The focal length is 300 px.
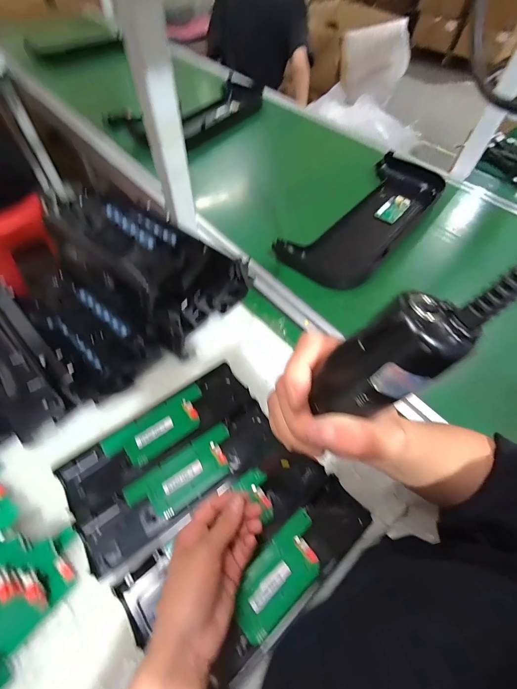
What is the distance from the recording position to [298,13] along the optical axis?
4.085 ft

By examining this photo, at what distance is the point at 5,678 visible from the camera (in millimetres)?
269

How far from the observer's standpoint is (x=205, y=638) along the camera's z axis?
22.6 centimetres

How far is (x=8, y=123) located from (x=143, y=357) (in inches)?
78.49

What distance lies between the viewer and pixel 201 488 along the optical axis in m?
0.358

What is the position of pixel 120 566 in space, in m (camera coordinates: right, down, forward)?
(-0.147, 0.236, 0.317)

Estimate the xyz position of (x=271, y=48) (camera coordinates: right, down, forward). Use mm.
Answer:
(58, -1365, 1374)

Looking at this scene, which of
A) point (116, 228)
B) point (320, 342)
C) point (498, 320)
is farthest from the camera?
point (498, 320)

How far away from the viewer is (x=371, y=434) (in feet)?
0.496

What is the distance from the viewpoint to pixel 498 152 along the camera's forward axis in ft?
2.665

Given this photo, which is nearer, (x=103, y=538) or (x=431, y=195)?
(x=103, y=538)

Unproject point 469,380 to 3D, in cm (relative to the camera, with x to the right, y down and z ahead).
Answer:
(67.5, 11.4, 95.3)

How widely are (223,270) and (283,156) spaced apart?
0.936 metres

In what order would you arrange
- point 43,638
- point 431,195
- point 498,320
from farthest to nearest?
point 498,320 → point 431,195 → point 43,638

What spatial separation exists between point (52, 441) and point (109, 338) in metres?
0.155

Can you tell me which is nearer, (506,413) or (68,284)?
(68,284)

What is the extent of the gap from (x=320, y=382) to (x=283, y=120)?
121.0 cm

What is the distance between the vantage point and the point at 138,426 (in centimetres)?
39.5

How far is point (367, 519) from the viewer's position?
1.136 ft

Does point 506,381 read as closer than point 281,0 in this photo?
Yes

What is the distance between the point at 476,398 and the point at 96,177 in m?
1.481

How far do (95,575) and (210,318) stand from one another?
359 millimetres

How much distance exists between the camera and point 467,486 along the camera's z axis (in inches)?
10.14
